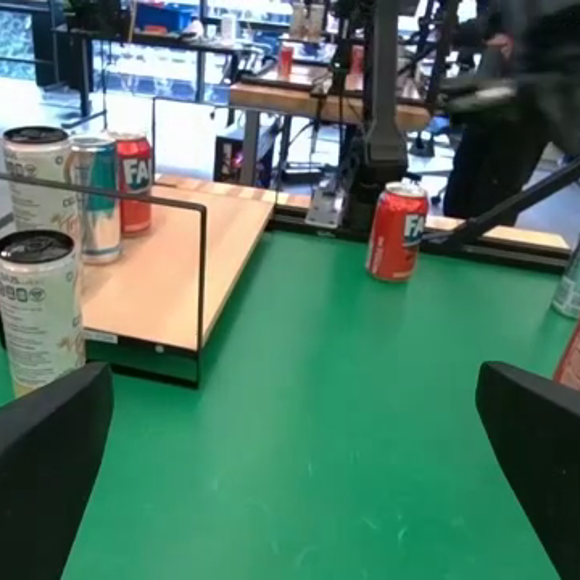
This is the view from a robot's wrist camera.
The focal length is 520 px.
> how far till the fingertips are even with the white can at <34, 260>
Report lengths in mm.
approximately 245 mm
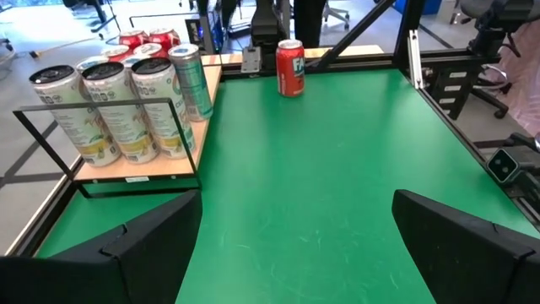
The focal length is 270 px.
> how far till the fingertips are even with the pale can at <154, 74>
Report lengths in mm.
approximately 282 mm
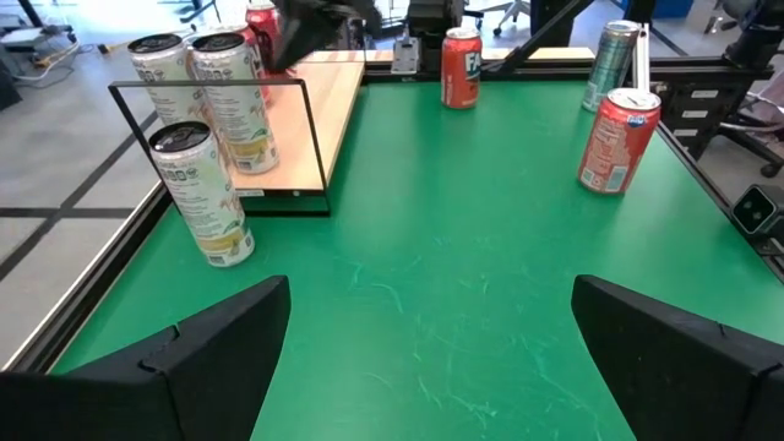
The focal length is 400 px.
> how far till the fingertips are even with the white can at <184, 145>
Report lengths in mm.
approximately 259 mm
